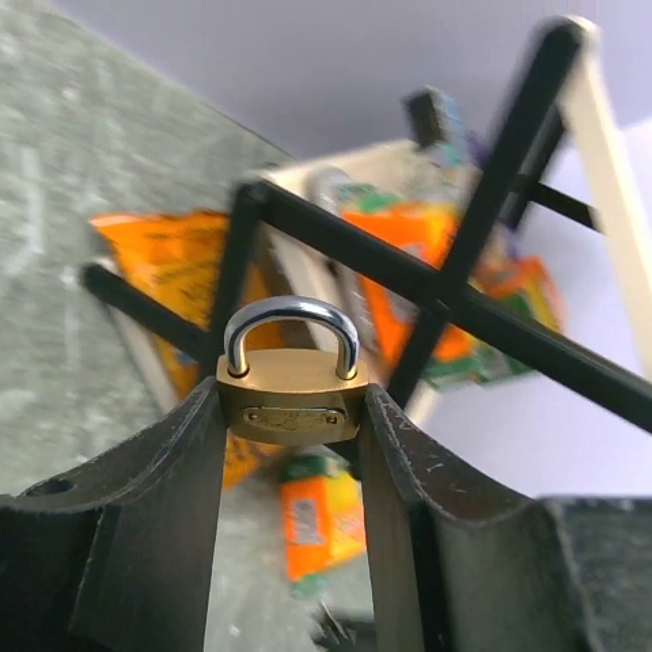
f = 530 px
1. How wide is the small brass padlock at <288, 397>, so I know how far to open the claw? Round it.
4 centimetres
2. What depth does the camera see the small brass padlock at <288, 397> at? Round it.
13 centimetres
